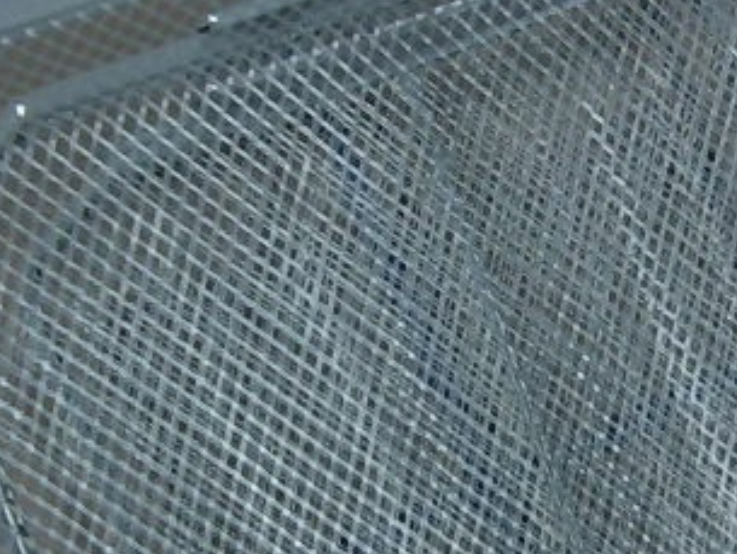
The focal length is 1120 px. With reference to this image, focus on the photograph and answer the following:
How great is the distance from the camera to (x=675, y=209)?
357 mm

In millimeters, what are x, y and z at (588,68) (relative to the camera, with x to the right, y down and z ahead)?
(69, -64, 354)

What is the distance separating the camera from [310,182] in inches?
13.43

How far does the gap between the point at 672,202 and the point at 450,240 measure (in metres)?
0.074

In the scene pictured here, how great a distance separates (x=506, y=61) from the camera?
0.350m

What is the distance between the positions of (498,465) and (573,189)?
0.291ft

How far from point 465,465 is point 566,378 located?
0.042m

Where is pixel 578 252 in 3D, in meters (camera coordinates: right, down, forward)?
(0.065, -0.007, 0.349)

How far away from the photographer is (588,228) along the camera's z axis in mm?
351

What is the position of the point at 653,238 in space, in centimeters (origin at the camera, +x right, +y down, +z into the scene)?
(9.0, -1.2, 35.5)

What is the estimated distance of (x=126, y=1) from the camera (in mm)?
185

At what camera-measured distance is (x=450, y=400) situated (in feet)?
1.105

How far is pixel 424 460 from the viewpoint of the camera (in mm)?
333

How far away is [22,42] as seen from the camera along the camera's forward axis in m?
0.181

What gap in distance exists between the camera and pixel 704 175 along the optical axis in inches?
14.13
